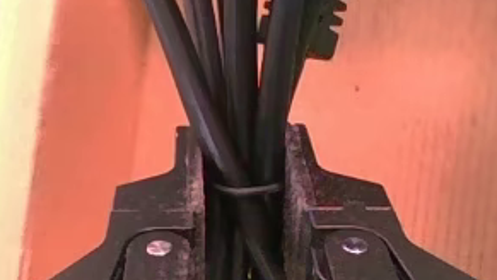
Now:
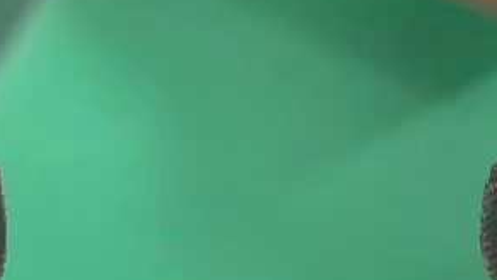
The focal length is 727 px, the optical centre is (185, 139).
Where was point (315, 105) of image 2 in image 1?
out of view
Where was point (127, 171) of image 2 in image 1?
out of view
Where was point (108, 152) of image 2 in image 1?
out of view
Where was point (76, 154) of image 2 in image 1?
out of view
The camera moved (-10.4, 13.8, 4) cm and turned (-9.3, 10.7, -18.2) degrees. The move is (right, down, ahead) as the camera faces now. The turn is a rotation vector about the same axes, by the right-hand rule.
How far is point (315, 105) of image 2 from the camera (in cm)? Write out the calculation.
Same point in image 1: out of view, so can't triangulate
Depth ≈ 27.2 cm
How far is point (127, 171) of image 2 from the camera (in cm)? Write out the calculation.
Same point in image 1: out of view, so can't triangulate
Depth ≈ 30.2 cm
